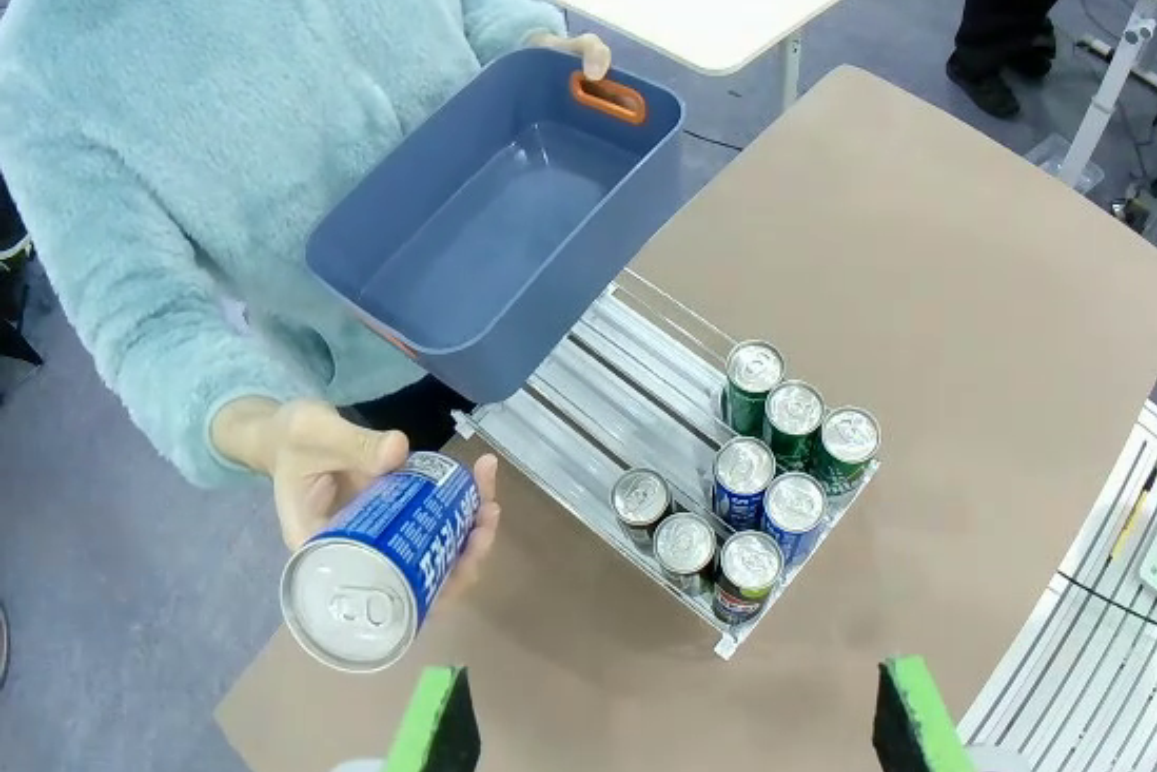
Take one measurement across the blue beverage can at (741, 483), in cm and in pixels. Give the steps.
Physical size ≈ 4.5 cm
Edges: (713, 475), (766, 490)
Size in pixels = sqrt((766 - 713)^2 + (490 - 475)^2) = 55 px
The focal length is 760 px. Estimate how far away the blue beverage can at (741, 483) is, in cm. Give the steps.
Depth = focal length * physical size / size in pixels = 760 * 4.5 / 55 = 62.2 cm
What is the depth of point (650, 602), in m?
0.73
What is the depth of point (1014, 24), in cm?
190.2
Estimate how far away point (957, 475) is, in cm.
76.0
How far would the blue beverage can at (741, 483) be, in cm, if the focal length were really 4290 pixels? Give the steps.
Depth = focal length * physical size / size in pixels = 4290 * 4.5 / 55 = 351.0 cm
